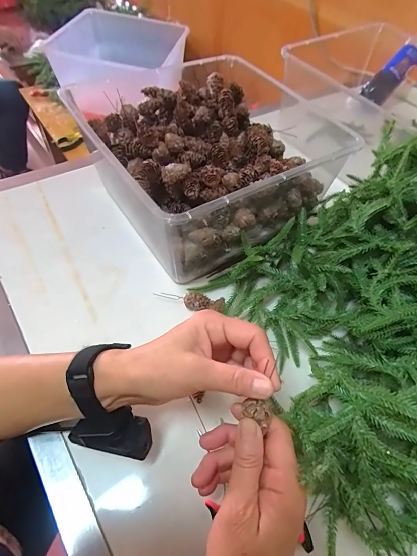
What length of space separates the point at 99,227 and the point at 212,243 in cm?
19.6

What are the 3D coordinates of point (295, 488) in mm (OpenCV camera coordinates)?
(59, 142, 208)

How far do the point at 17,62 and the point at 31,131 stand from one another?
51.4 cm

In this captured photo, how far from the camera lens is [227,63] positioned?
52.1 centimetres

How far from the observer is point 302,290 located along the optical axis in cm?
39.0

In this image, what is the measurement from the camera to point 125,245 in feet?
1.488

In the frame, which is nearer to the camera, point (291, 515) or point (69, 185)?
point (291, 515)

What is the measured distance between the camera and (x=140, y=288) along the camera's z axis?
41.1 centimetres

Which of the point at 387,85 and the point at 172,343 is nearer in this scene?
the point at 172,343

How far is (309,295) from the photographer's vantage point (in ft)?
1.245

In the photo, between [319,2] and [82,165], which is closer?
[82,165]

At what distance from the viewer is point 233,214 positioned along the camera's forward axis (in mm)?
409

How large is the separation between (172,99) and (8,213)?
29.4 centimetres

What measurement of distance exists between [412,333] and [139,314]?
1.018ft

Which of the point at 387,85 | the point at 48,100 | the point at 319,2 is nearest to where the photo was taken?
the point at 387,85

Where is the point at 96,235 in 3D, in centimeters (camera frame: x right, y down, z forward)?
(-16.4, -6.2, 47.6)

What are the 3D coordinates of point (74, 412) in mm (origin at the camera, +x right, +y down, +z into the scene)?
(-116, 117, 279)

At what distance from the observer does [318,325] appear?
373 mm

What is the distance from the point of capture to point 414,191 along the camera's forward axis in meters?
0.354

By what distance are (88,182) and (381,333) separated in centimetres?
49.4

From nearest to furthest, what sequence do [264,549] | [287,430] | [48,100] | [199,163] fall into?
[264,549] → [287,430] → [199,163] → [48,100]

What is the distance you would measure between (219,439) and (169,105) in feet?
1.466

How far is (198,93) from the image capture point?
494 mm
